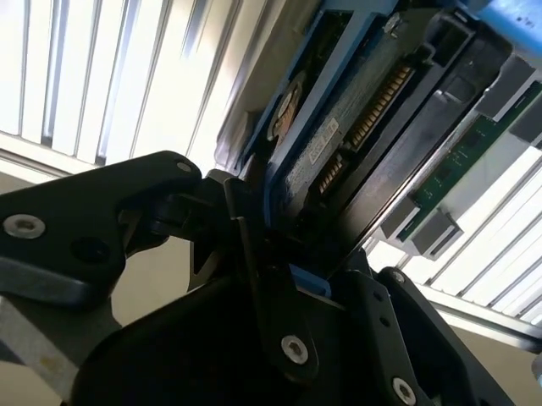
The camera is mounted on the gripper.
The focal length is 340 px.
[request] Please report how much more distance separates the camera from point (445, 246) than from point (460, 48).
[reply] About 18.3 cm.
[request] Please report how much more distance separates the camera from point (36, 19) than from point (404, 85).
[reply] About 12.2 cm.
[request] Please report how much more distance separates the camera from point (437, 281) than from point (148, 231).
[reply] About 22.3 cm.
